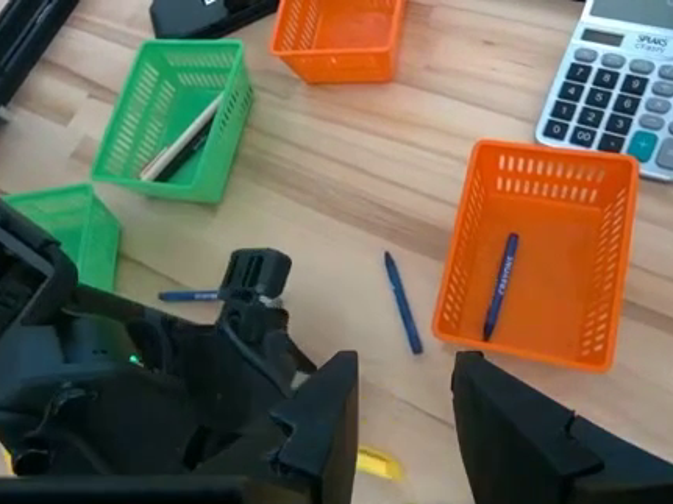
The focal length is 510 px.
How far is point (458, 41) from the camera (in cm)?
47.4
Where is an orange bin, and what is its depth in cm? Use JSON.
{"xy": [548, 194], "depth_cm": 39.7}
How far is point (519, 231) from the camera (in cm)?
40.2
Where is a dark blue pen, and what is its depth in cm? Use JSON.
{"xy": [514, 236], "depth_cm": 39.5}
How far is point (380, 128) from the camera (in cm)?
46.5
